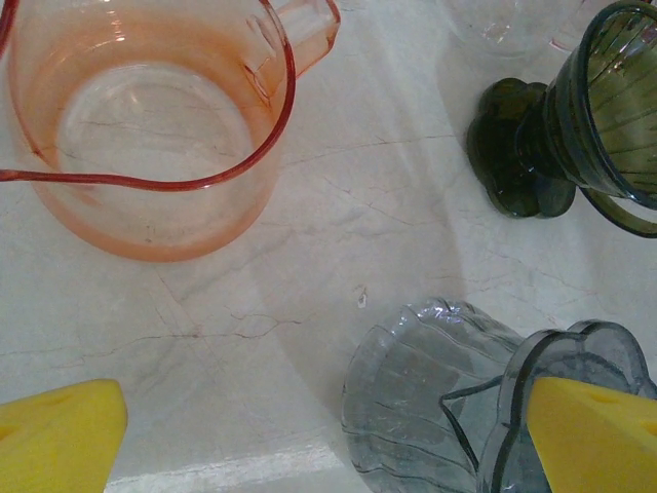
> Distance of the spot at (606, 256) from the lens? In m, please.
0.299 m
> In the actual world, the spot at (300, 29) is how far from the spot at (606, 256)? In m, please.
0.284 m
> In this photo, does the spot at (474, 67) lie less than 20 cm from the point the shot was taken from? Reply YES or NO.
NO
